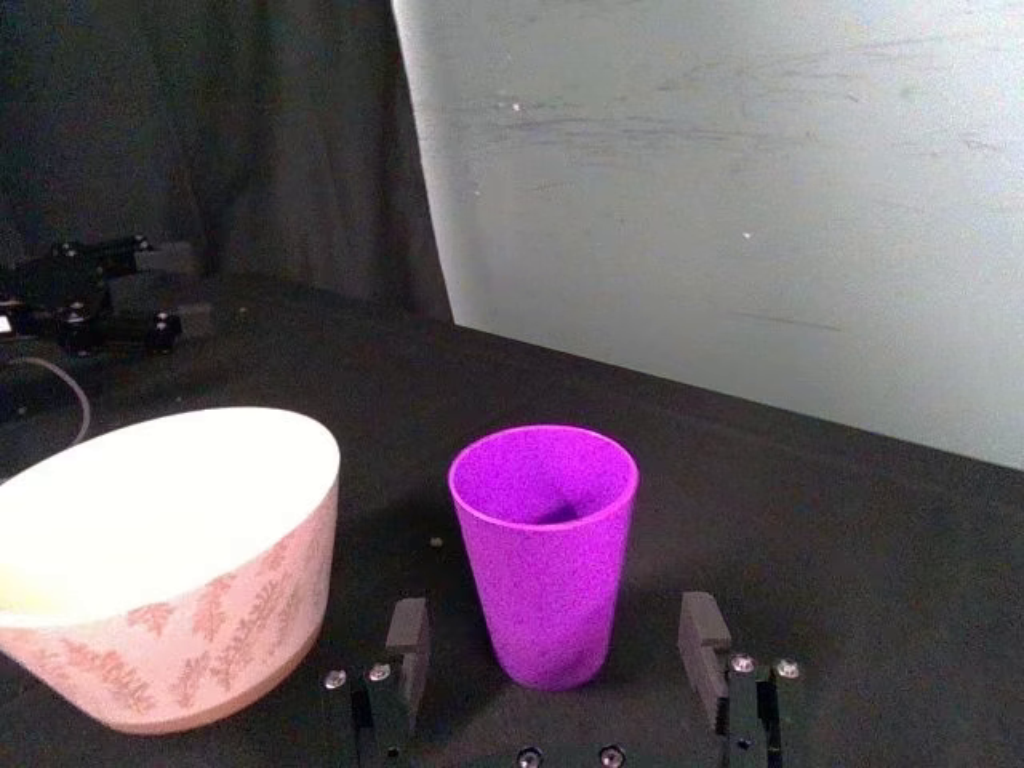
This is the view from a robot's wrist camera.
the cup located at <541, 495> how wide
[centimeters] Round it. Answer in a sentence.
Side to side, the width of the cup located at <541, 495> is about 6cm.
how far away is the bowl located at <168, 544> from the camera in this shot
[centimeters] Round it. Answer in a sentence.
From where the picture was taken, the bowl located at <168, 544> is about 29cm away.
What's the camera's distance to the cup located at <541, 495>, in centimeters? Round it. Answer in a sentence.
The estimated depth of the cup located at <541, 495> from the camera is 26cm.
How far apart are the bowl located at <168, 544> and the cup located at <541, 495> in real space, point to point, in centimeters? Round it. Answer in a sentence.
In the real scene, the bowl located at <168, 544> and the cup located at <541, 495> are separated by 17cm, point to point.
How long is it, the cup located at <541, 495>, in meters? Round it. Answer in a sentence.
The estimated length of the cup located at <541, 495> is 0.10m.
